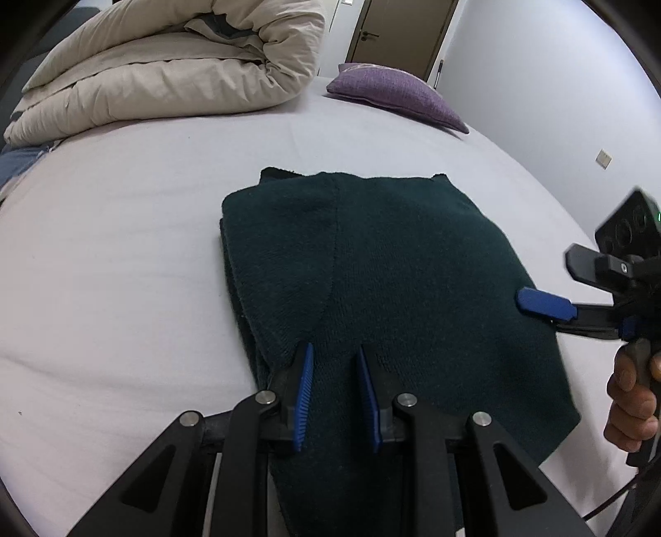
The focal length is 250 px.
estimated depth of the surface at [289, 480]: 9.6 cm
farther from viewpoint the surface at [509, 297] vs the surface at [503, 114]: The surface at [503, 114]
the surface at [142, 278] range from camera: 14.0 cm
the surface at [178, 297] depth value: 14.0 cm
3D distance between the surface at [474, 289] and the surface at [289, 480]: 18.2 cm
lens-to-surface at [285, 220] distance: 18.1 cm
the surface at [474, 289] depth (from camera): 17.6 cm
